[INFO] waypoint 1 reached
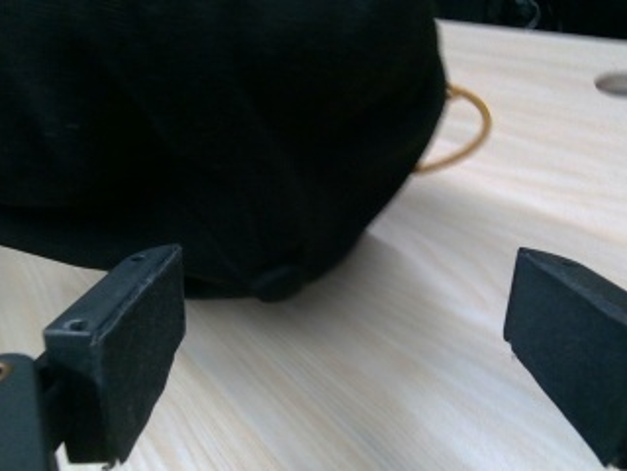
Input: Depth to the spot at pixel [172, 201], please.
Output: about 16.2 centimeters
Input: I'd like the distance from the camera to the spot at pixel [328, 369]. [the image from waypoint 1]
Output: about 22.1 centimeters
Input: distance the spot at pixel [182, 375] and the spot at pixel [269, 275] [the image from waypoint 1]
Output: about 9.8 centimeters
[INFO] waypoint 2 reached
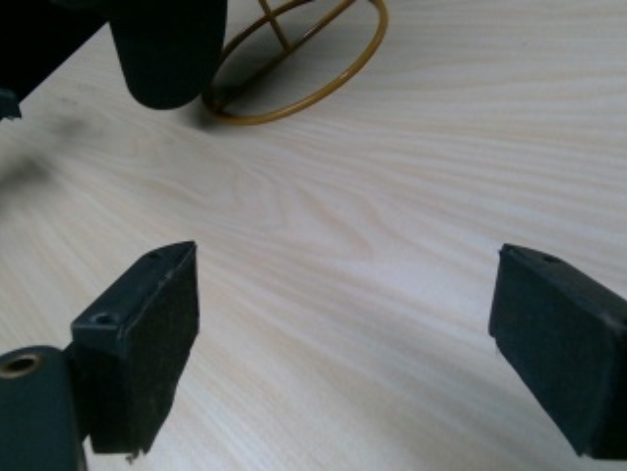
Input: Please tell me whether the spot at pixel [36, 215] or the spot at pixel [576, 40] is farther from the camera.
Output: the spot at pixel [36, 215]
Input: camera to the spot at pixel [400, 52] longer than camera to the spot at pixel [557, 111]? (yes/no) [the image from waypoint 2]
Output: yes
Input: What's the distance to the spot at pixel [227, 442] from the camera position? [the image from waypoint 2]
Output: about 17.9 centimeters
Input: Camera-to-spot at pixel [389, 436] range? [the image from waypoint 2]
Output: about 15.6 centimeters
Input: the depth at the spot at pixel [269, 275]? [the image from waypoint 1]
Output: about 17.8 centimeters
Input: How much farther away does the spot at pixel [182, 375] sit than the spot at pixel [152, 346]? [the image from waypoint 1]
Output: about 15.3 centimeters
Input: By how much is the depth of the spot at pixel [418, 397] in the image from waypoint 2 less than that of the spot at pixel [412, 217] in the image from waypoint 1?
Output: 13.0 centimeters
